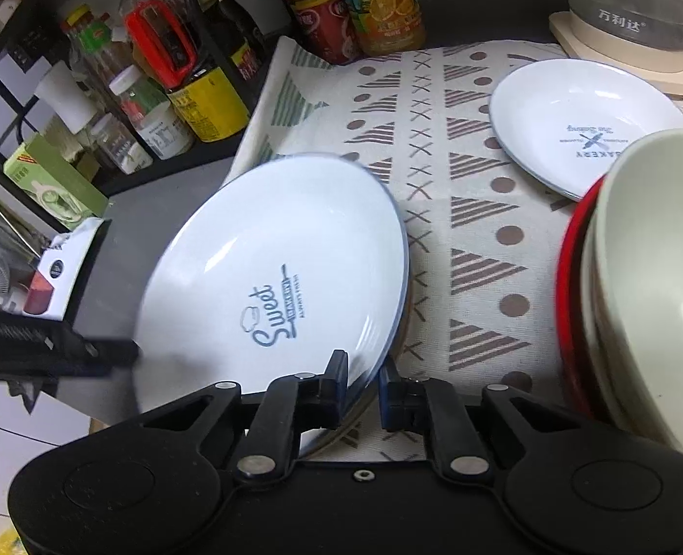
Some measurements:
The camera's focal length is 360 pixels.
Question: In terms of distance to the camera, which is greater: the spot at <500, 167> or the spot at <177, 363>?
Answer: The spot at <500, 167> is the more distant one.

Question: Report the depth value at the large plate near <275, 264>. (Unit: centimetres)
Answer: 21.9 cm.

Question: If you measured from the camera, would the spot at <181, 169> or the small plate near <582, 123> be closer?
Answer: Should be the small plate near <582, 123>.

